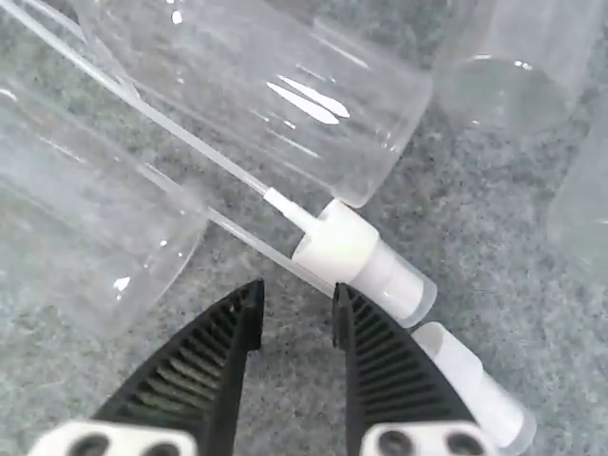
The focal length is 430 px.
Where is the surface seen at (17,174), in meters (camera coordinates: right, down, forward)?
(-0.091, -0.017, 0.133)

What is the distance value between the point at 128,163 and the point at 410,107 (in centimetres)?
9.4

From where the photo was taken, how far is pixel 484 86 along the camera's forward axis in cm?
14.9

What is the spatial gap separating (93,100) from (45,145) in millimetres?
21

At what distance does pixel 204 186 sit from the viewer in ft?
0.451

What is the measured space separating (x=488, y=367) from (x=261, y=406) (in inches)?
2.96

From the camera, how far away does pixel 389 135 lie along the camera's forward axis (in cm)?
14.4

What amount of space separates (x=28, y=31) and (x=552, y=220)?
0.606ft

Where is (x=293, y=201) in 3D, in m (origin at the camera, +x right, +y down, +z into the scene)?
(-0.006, -0.009, 0.139)

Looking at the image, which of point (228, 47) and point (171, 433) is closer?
point (171, 433)

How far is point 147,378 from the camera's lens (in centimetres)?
8.6

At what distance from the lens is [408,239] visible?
0.142 meters

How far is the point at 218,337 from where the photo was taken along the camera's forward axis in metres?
0.100

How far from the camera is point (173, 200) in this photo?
13.6 cm

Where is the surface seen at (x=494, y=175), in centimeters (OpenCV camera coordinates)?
(6.2, -1.8, 14.7)

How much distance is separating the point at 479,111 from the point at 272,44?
74 mm

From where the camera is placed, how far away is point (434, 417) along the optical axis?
80 mm

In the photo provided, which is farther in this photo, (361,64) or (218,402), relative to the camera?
(361,64)

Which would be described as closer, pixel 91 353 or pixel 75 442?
pixel 75 442

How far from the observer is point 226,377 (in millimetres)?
88

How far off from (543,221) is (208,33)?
130mm
